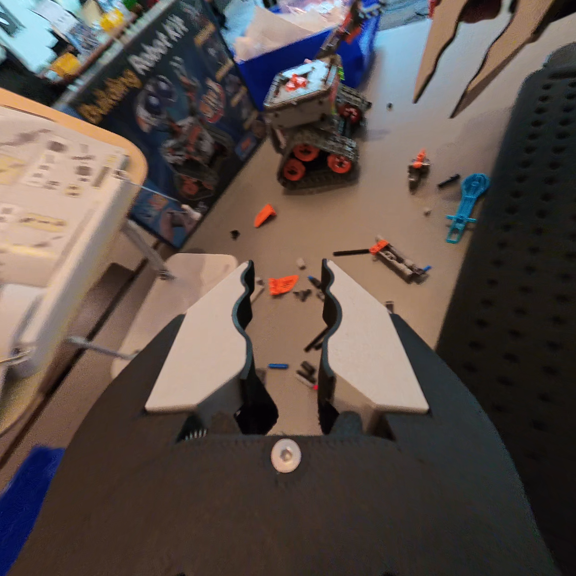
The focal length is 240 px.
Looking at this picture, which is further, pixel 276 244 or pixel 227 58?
pixel 227 58

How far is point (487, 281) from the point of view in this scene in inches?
8.95

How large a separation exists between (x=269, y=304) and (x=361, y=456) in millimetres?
285

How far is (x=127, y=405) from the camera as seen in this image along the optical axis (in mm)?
62

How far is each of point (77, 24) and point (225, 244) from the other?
4.90 metres

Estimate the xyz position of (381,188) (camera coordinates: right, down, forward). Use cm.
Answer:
(13.4, -14.2, 34.6)

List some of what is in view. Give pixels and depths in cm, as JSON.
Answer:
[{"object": "big dark box", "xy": [162, 118], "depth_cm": 36.4}, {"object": "toy tank", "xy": [318, 130], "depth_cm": 34.4}]

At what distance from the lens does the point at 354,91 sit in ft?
1.27

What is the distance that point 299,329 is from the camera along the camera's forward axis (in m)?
0.30

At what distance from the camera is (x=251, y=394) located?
0.873 feet

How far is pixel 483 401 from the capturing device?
0.631 ft

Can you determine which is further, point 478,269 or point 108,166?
point 108,166

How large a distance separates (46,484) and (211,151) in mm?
499

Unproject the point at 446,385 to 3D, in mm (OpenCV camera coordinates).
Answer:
(44, 27, 67)

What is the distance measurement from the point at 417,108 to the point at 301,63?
237mm

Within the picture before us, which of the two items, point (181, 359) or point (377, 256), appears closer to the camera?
point (181, 359)

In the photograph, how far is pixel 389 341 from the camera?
0.08 m

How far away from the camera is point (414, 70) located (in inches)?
16.94
